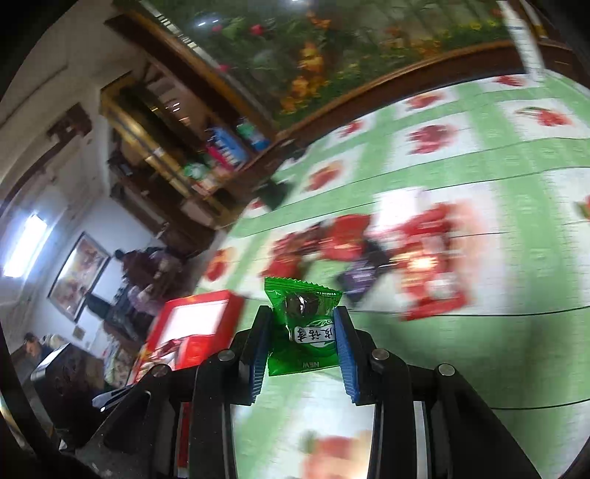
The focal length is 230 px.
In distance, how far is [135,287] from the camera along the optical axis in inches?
104.91

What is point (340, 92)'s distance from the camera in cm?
101.6

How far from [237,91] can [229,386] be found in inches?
64.56

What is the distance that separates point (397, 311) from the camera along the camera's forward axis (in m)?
0.155

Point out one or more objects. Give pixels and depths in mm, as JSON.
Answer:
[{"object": "green candy packet", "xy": [302, 324], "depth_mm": 113}]

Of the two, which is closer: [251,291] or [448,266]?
[448,266]

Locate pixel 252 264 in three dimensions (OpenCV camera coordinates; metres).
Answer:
(-0.081, 0.018, 0.369)

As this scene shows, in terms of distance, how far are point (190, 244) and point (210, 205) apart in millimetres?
1974

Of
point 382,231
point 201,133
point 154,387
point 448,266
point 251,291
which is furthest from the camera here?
point 201,133

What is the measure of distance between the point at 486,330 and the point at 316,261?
0.190 m

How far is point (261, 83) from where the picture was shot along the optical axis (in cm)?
112.3

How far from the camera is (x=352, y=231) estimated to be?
239 mm

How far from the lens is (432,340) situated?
124 millimetres

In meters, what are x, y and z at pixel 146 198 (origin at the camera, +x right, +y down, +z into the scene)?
(-2.631, -0.935, 3.130)

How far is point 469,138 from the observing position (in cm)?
20.1

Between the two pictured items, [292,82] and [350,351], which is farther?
[292,82]

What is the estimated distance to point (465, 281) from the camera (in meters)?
0.130

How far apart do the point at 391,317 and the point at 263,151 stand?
4.961 ft
